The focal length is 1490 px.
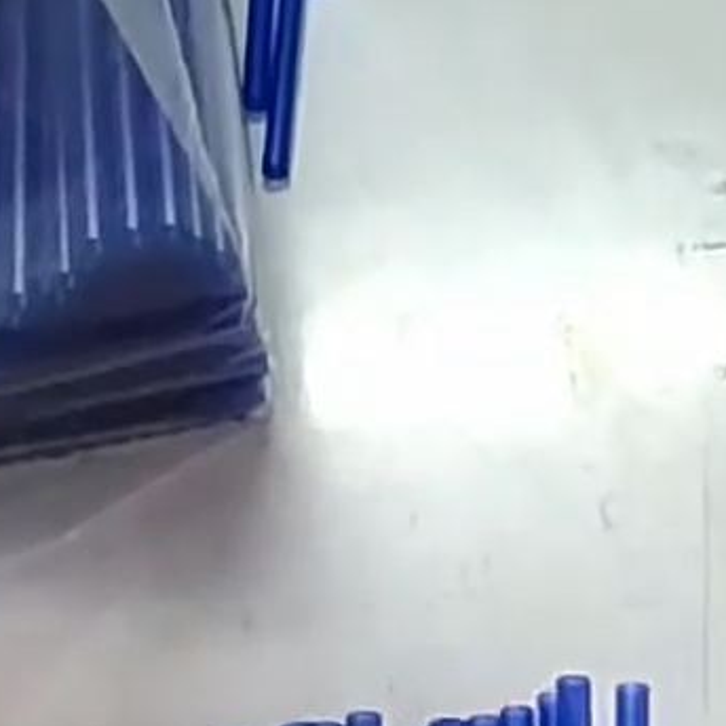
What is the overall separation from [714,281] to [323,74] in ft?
0.486

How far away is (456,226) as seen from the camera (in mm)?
457

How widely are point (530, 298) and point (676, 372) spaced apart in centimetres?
4.9

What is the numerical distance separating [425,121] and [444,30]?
38mm

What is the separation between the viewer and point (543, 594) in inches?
15.41

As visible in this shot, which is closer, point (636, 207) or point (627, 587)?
point (627, 587)

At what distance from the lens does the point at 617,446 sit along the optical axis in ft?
1.347

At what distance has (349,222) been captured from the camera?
462 mm

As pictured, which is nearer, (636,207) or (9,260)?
(9,260)

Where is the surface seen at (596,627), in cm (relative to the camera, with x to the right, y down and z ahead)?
(6.1, 6.9, 38.5)

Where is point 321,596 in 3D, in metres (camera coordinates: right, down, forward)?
(-0.011, 0.062, 0.399)

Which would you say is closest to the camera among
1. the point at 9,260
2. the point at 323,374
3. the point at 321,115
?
the point at 9,260

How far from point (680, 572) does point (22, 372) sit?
7.04 inches

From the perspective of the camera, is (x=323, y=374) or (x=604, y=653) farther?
(x=323, y=374)

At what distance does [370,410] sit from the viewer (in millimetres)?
426

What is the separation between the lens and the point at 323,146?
478mm

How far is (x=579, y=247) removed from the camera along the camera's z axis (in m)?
0.446

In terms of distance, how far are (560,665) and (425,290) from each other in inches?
4.84

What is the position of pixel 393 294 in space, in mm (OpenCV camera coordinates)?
(9, -21, 448)

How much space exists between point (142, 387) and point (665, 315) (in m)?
0.150

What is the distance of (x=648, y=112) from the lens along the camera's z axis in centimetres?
47.0

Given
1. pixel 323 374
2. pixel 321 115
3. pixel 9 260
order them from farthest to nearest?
pixel 321 115 > pixel 323 374 > pixel 9 260

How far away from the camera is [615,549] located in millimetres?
395
